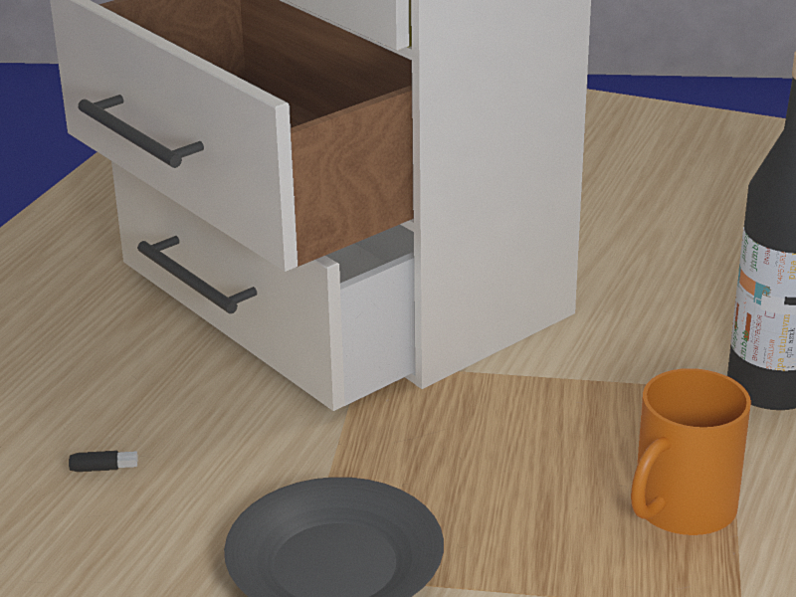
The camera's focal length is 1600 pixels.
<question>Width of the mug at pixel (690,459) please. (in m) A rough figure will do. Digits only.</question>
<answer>0.08</answer>
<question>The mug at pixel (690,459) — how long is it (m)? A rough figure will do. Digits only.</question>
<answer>0.12</answer>
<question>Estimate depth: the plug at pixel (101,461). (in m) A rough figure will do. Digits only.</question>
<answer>1.26</answer>
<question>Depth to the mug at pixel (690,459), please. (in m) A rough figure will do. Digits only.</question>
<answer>1.15</answer>
